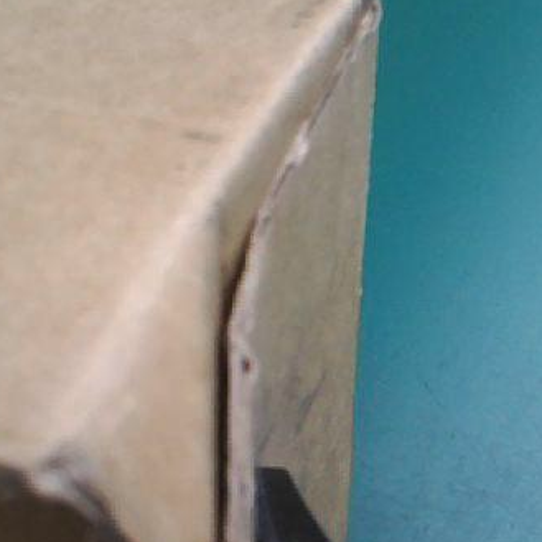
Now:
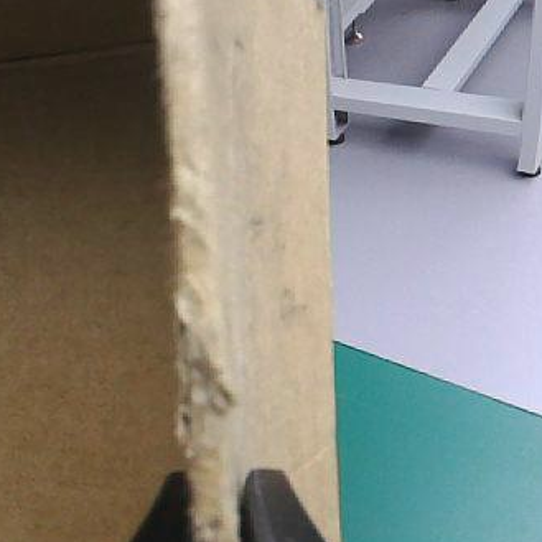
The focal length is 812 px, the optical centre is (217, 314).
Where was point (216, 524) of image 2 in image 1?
moved
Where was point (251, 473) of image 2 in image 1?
moved
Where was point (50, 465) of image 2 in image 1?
out of view
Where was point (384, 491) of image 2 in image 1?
out of view
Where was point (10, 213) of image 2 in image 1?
out of view
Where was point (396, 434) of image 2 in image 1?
out of view
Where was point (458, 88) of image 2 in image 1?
out of view
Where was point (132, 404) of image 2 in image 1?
out of view
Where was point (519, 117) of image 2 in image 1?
out of view
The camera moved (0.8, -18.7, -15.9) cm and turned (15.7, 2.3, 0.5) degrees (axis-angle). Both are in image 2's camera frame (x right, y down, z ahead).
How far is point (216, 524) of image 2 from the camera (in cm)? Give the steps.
Same point in image 1: it moved, so can't triangulate
Estimated depth ≈ 9.5 cm
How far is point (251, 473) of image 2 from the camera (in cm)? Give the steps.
Same point in image 1: it moved, so can't triangulate
Estimated depth ≈ 11.6 cm
